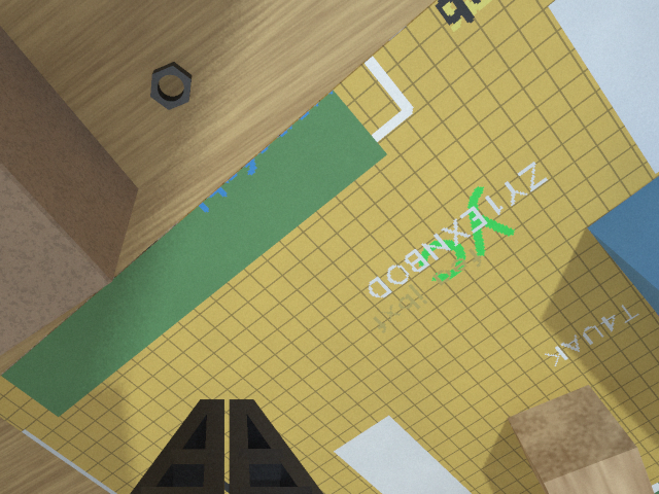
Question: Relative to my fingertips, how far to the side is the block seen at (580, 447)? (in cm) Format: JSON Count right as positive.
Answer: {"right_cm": 14.1}

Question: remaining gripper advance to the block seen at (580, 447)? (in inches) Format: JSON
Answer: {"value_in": 3.8}

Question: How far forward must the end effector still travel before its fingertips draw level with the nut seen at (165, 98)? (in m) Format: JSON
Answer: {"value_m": 0.125}

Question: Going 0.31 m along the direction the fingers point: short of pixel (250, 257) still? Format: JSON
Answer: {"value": false}

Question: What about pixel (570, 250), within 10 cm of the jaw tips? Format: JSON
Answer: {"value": false}

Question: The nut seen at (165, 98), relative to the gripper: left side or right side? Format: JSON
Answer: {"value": "left"}

